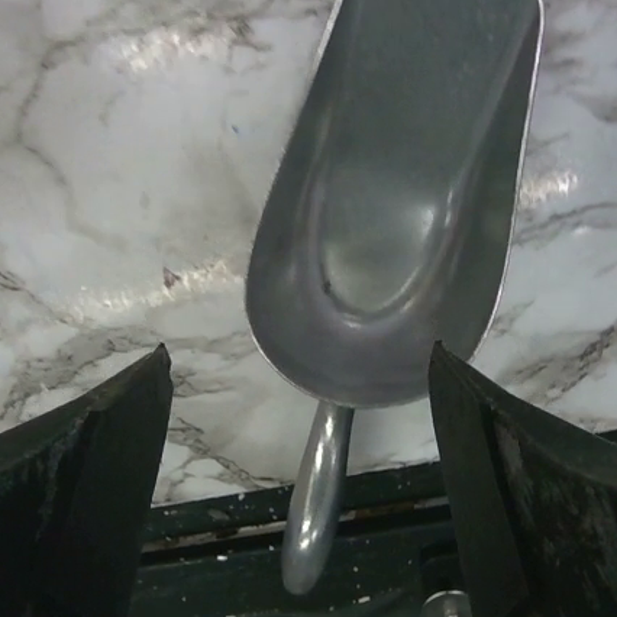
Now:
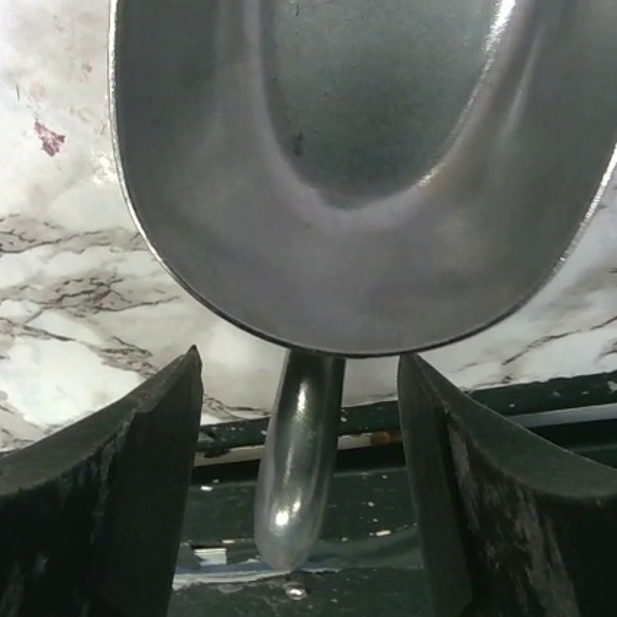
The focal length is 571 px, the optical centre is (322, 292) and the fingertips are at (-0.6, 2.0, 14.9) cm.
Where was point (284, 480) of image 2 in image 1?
[308, 507]
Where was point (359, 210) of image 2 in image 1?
[364, 325]
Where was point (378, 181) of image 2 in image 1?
[374, 311]
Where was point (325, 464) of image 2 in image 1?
[335, 499]
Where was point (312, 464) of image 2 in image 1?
[329, 493]
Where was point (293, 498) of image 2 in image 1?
[313, 522]
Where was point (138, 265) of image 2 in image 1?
[208, 363]
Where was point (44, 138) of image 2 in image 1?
[166, 277]
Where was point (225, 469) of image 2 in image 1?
[239, 542]
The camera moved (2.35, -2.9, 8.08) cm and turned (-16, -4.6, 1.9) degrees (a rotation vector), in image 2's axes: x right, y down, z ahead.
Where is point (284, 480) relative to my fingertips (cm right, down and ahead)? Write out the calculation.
Match in image 1: (308, 507)
Lens distortion: small
With the camera's turn undone = (308, 507) rotated by (16, 4.6, -1.9) degrees = (358, 338)
Disparity in y = 338 - 480 = -142 px
Pixels from centre = 338 - 292 = 46 px
Depth = (focal length * move down - pixels from centre * move ahead) / disparity = (571 * (-2.9) - 46 * 8.08) / (-142) = (-1655.9 - 371.68) / (-142) = -2027.58 / (-142) = 14.3 cm
Right of the camera = (x - centre x) * depth / focal length = (284 - 322) * 14.3 / 571 = -1.0 cm
Down from the camera = (y - centre y) * depth / focal length = (480 - 292) * 14.3 / 571 = 4.7 cm
Offset = (right, down, depth) - fingertips = (-1.0, 4.7, 14.3) - (-0.6, 2.0, 14.9) = (-0.4, 2.7, -0.6) cm
Would closing now pinch that exact spot? maybe
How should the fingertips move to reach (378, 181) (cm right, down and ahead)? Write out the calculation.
Match in image 1: (374, 311)
Lens distortion: small
With the camera's turn undone = (374, 311) rotated by (16, 4.6, -1.9) degrees = (421, 145)
Disparity in x = 421 - 378 = 43 px
Pixels from centre = 421 - 322 = 99 px
Depth = (focal length * move right - pixels from centre * move ahead) / disparity = (571 * 2.35 - 99 * 8.08) / 43 = (1341.85 - 799.92) / 43 = 541.93 / 43 = 12.6 cm
Right of the camera = (x - centre x) * depth / focal length = (378 - 322) * 12.6 / 571 = 1.2 cm
Down from the camera = (y - centre y) * depth / focal length = (181 - 292) * 12.6 / 571 = -2.4 cm
Offset = (right, down, depth) - fingertips = (1.2, -2.4, 12.6) - (-0.6, 2.0, 14.9) = (1.8, -4.4, -2.3) cm
Would closing now pinch that exact spot? no
